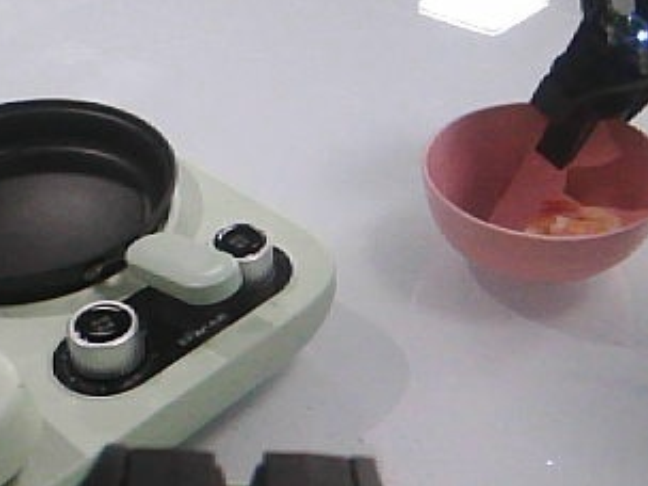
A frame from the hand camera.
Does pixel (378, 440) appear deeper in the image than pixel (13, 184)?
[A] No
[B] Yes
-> A
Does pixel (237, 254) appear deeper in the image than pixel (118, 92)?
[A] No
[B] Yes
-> A
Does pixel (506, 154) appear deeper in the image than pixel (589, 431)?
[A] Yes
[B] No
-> A
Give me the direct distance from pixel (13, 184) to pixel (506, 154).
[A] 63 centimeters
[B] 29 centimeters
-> B
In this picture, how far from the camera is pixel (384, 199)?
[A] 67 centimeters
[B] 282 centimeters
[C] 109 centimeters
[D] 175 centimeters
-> A
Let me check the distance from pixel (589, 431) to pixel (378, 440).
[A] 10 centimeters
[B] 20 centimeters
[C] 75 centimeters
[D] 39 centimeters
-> A
